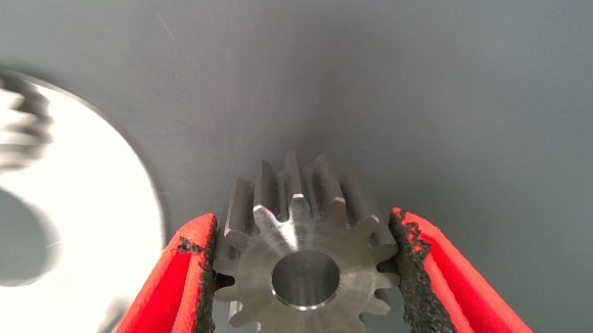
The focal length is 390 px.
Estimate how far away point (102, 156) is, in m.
0.15
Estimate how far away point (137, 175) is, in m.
0.16
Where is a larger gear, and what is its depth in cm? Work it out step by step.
Pixel: (305, 241)
Opposite edges: (222, 231), (395, 276)
Apparent span = sqrt((395 - 222)**2 + (276 - 231)**2) = 179 px
Real span ~ 3.9 cm
Depth = focal length * real span / apparent span = 390 * 3.9 / 179 = 8.5 cm
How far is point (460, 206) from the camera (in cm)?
17.7
